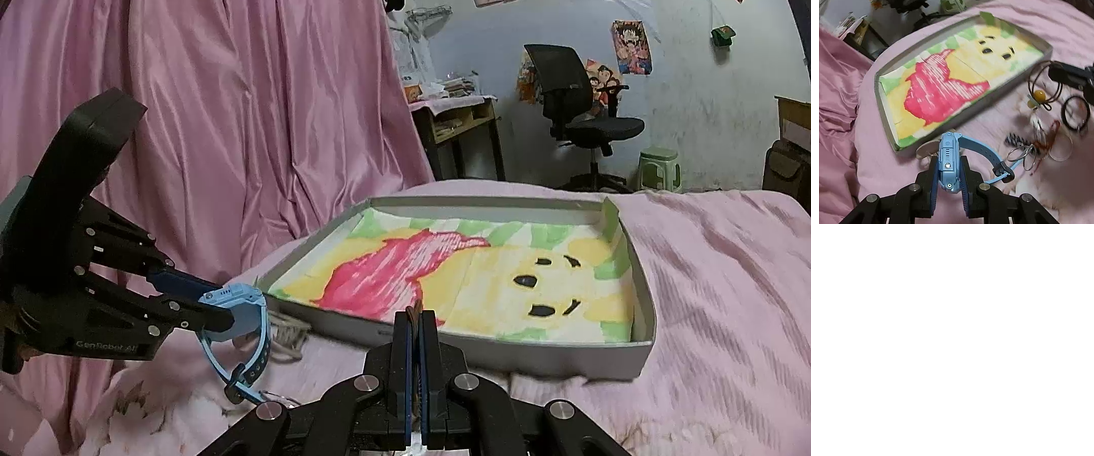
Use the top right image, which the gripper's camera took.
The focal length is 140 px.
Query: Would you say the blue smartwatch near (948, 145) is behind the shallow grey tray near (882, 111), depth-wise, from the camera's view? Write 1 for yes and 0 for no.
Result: 0
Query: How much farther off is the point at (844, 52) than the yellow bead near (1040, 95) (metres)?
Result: The point at (844, 52) is farther by 0.464 m.
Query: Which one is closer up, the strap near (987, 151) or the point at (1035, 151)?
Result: The closer one is the strap near (987, 151).
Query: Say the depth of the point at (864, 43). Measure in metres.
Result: About 1.511 m from the camera.
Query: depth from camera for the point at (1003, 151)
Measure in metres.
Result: That's 0.177 m.
